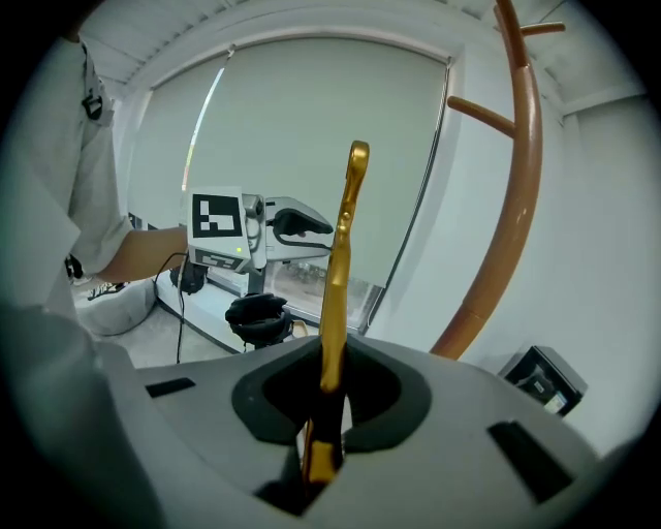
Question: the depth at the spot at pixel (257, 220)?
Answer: 19.1 centimeters

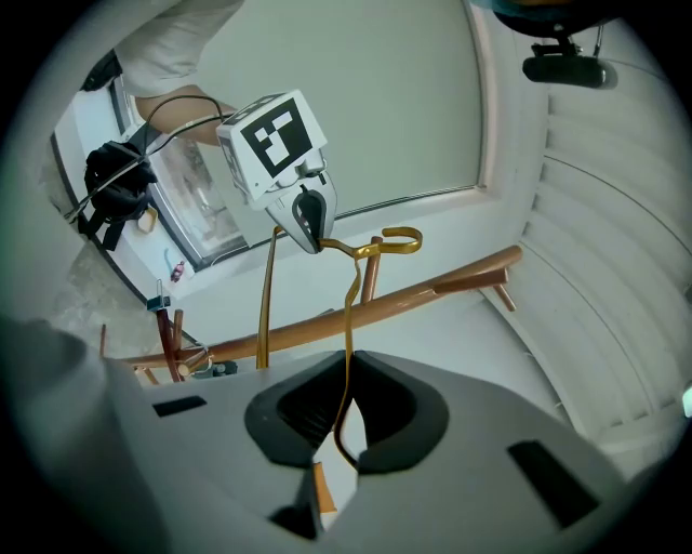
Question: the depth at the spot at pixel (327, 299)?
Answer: 101.2 centimeters

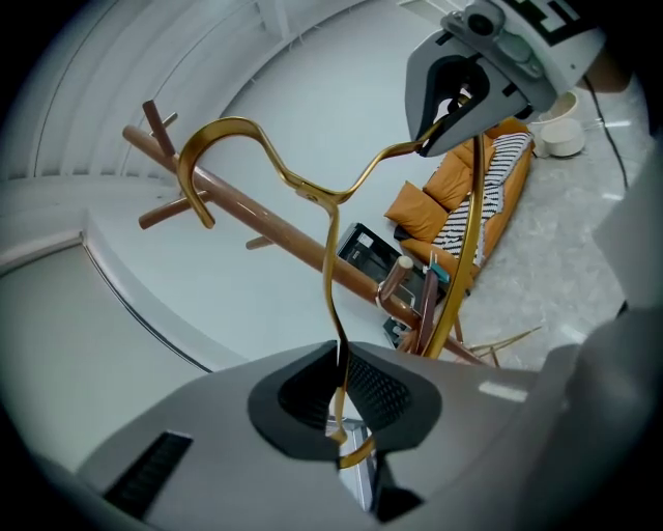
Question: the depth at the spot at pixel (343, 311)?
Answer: 148.9 centimeters

